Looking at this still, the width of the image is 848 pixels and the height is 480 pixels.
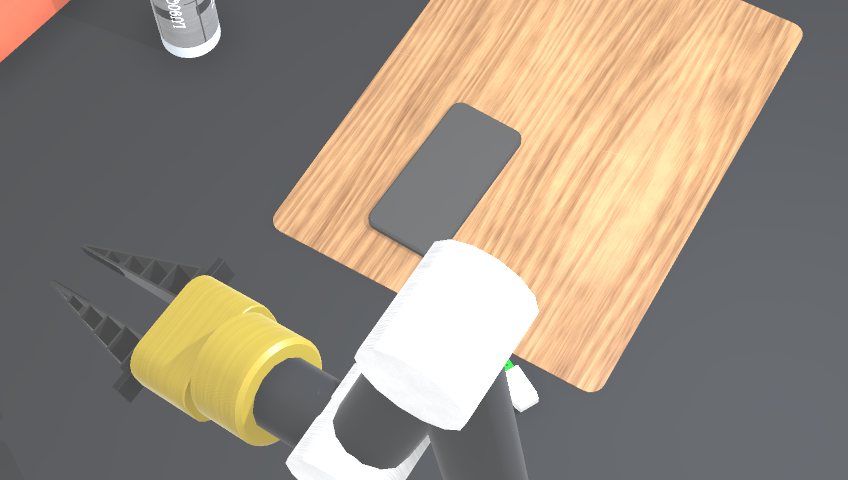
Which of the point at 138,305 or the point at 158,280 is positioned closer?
the point at 158,280

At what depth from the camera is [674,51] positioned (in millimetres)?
1271

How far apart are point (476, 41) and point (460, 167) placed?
0.14m

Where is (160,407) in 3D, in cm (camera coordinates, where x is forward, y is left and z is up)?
(111.9, 20.4, -13.0)

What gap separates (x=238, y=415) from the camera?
0.86 m

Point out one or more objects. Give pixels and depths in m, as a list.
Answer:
- phone (445,179): 1.202 m

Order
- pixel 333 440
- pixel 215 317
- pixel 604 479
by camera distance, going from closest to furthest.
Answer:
pixel 333 440
pixel 215 317
pixel 604 479

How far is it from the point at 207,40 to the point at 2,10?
0.17m

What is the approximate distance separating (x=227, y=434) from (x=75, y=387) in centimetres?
12.8

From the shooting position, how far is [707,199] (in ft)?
3.93

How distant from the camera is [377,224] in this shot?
1.18 metres

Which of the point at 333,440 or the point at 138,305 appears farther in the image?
the point at 138,305

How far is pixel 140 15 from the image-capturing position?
1.30m

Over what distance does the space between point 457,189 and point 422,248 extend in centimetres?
6.2

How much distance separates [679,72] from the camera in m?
1.26

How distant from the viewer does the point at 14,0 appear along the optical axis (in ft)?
4.08

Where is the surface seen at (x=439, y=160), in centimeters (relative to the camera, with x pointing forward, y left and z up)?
(121.1, -1.3, 6.7)

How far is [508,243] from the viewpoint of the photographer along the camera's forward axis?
1.18m
